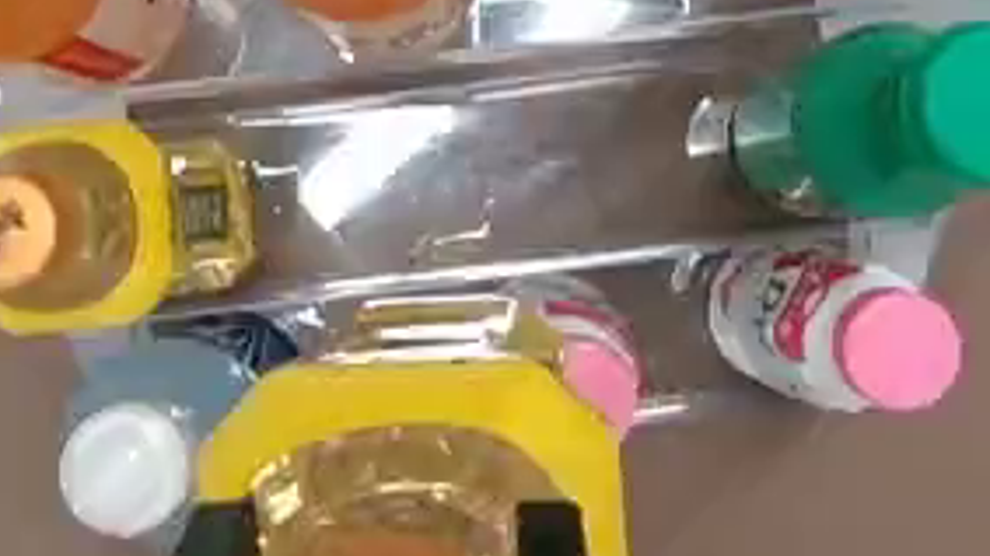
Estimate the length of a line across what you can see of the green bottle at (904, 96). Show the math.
Actual size ≈ 6.0 cm
Endpoints: (904, 26), (904, 215)
Size in pixels = 215 - 26 = 189 px
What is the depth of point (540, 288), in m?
0.573
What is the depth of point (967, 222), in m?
0.643
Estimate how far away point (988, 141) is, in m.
0.354
